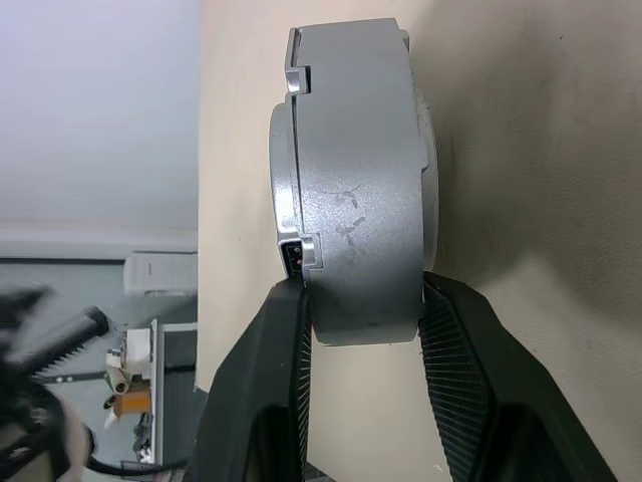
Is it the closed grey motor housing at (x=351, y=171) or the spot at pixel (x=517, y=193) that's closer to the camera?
The closed grey motor housing at (x=351, y=171).
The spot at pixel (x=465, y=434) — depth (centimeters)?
About 6.8cm.
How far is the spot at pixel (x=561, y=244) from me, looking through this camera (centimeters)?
About 9.7cm.
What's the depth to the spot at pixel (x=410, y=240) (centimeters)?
About 8.0cm.
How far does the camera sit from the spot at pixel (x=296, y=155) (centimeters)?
About 8.4cm.
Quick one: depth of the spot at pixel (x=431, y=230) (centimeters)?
About 9.0cm.
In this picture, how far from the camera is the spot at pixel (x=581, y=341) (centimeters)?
About 9.3cm.
